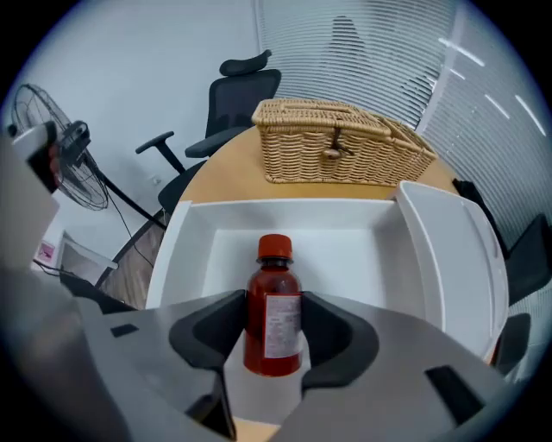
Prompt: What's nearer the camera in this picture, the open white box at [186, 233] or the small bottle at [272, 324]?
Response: The small bottle

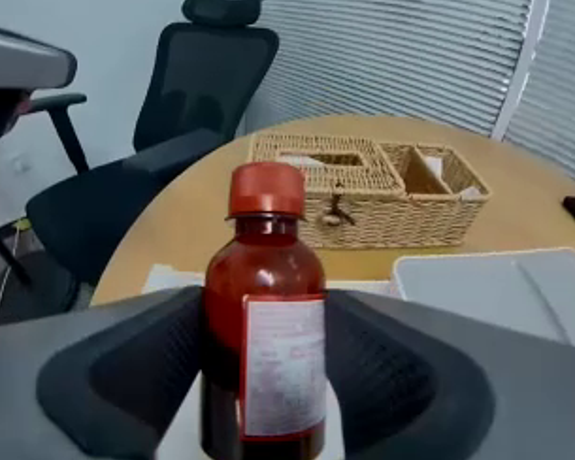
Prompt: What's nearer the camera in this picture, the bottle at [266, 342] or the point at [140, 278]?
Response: The bottle at [266, 342]

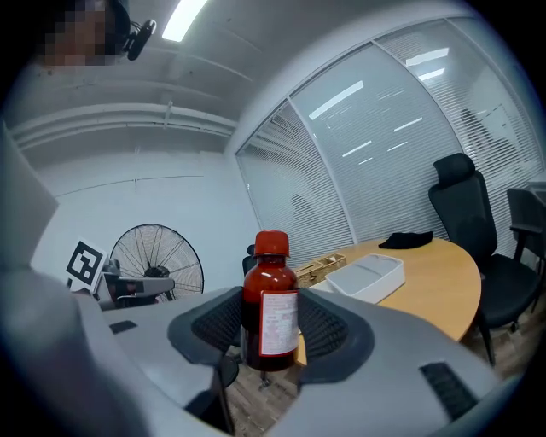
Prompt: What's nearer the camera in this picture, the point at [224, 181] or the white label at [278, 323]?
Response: The white label at [278, 323]

